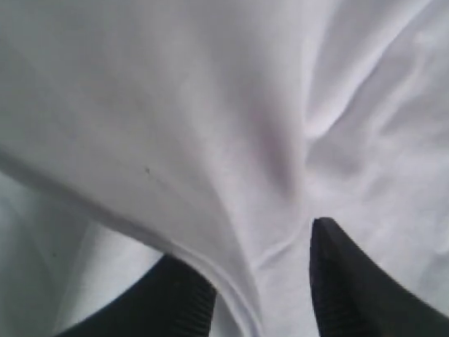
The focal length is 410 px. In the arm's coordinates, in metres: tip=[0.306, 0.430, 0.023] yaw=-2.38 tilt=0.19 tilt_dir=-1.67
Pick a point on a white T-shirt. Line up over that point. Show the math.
White T-shirt: pixel (208, 103)
Going straight down, the gripper lands at: (250, 199)
Error right in the image ≈ -0.016 m
Error up in the image ≈ 0.037 m
Image right, in the arm's axes = (cos(yaw), sin(yaw)) = (cos(-2.38), sin(-2.38)) = (-0.724, -0.690)
Image up, in the arm's axes = (-sin(yaw), cos(yaw)) = (0.690, -0.724)
Move = error right × image right + error up × image up = -0.016 × (-0.724, -0.690) + 0.037 × (0.690, -0.724) = (0.037, -0.016) m
New position = tip + move = (0.306, 0.430) + (0.037, -0.016) = (0.343, 0.414) m
Distance to move = √(0.037² + (-0.016)²) = 0.040 m
Lined up before the move (within 0.02 m)? 0.040 ≥ 0.02, so no
